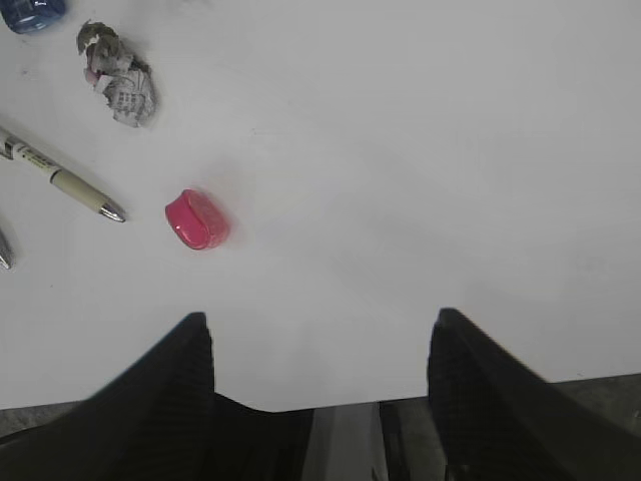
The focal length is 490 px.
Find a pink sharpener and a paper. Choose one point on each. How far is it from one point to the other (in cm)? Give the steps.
Pink sharpener: at (196, 220), depth ~ 29.7 cm
Paper: at (118, 75), depth ~ 31.3 cm
Difference across the image ~ 10.6 cm
Depth difference = 31.3 - 29.7 = 1.6 cm
Total distance = sqrt(difference across the image**2 + depth difference**2) = sqrt(10.6**2 + 1.6**2) = 10.7 cm
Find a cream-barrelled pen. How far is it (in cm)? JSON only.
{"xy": [14, 149], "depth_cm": 33.4}
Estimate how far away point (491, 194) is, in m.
0.31
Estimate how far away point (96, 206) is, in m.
0.33
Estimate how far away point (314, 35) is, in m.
0.31
